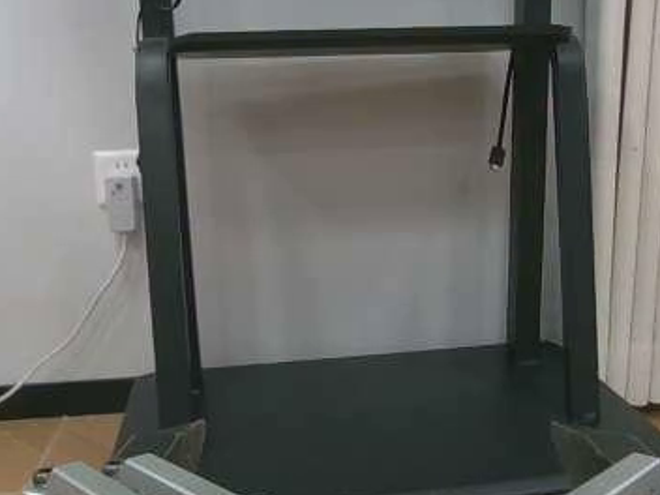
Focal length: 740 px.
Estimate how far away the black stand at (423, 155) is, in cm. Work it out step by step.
Real size ~ 54.8 cm
Endpoints: (141, 155), (589, 155)
Size in pixels = 589 - 141 = 448 px
Depth = focal length * real size / size in pixels = 740 * 54.8 / 448 = 90.5 cm
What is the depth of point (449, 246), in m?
1.203
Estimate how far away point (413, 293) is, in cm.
121.5
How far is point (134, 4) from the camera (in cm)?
105.7
